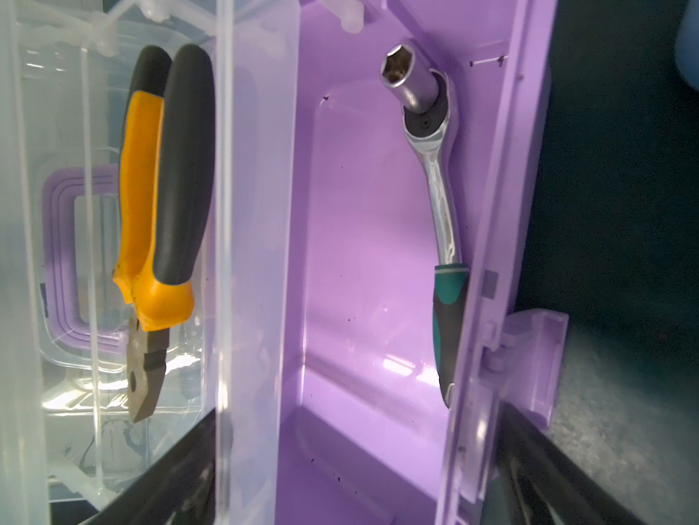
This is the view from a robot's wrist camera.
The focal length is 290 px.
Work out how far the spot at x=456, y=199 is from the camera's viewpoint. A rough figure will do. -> ~6 inches
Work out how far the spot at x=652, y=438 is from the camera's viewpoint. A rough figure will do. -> ~4 inches
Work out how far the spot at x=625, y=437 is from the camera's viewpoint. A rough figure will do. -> ~5 inches
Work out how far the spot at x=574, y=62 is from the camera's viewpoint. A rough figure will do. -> ~5 inches
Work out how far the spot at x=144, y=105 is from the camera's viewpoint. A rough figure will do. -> ~5 inches
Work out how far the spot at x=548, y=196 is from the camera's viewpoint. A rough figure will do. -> ~5 inches
